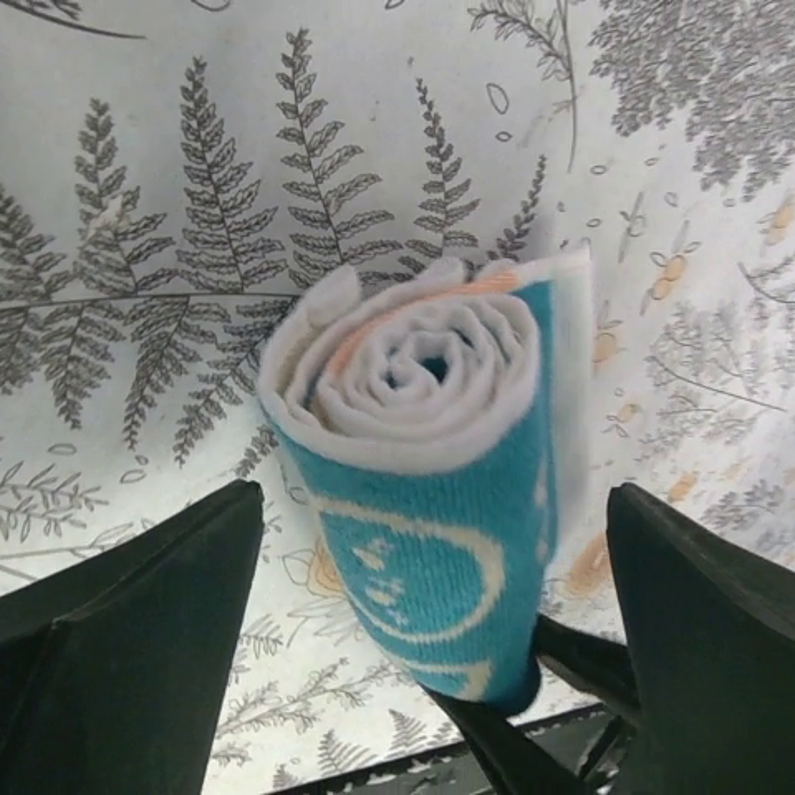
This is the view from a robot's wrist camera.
Q: Are my finger tips less than 5.1 centimetres off from the cloth at x=424, y=380?
A: yes
